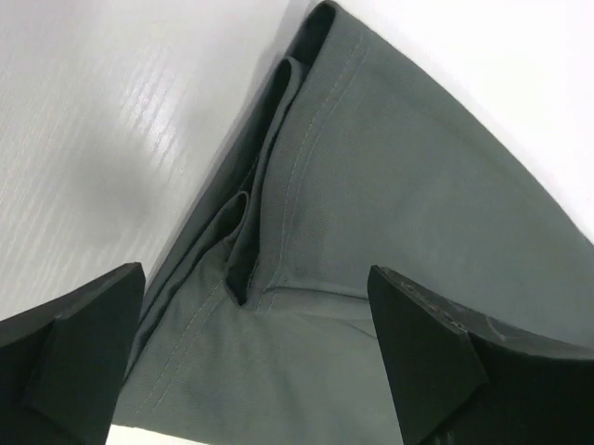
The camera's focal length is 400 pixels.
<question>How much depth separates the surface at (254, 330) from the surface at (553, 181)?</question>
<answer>7.7 centimeters</answer>
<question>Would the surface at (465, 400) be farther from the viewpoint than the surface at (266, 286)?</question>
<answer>no</answer>
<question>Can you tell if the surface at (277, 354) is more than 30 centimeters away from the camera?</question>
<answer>no</answer>
